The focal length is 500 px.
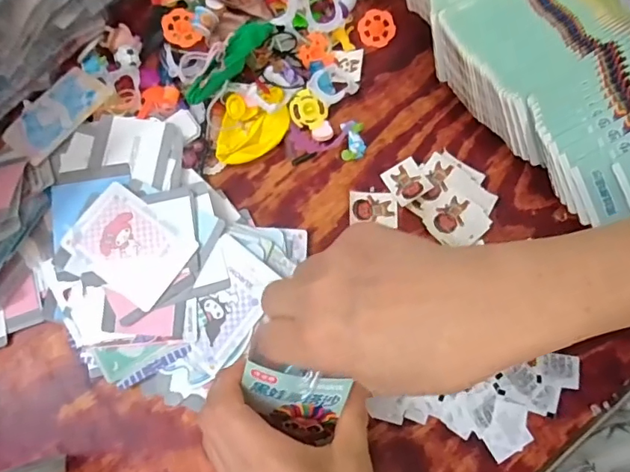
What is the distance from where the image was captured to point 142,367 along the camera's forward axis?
0.38 meters

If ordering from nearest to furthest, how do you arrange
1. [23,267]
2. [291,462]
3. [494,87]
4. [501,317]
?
[501,317], [291,462], [494,87], [23,267]

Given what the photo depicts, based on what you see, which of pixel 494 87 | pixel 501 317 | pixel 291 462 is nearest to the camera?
pixel 501 317

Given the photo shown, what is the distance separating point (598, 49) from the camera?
360 millimetres

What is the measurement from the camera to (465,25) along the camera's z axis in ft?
1.19

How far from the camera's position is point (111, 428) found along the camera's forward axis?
1.266 ft

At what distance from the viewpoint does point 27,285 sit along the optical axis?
0.41 meters

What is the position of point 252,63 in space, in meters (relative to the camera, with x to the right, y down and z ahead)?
(-0.053, -0.149, 0.424)

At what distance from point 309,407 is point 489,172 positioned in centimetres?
23.6

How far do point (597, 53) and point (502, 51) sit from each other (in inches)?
2.77

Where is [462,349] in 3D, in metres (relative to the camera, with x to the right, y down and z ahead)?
(0.063, 0.048, 0.210)

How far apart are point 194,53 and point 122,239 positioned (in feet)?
0.54

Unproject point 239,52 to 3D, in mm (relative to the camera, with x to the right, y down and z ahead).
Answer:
(-60, -146, 395)

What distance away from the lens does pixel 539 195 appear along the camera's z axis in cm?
39.5

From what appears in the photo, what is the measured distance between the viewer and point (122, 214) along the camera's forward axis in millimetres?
391

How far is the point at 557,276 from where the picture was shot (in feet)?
0.71

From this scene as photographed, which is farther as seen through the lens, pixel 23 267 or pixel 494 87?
pixel 23 267

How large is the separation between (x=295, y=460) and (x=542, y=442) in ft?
0.64

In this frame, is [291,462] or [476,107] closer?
[291,462]

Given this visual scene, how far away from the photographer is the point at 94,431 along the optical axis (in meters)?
0.39

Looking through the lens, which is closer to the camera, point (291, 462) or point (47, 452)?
point (291, 462)

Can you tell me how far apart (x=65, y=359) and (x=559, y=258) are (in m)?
0.37

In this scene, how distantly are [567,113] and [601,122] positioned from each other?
0.088 ft
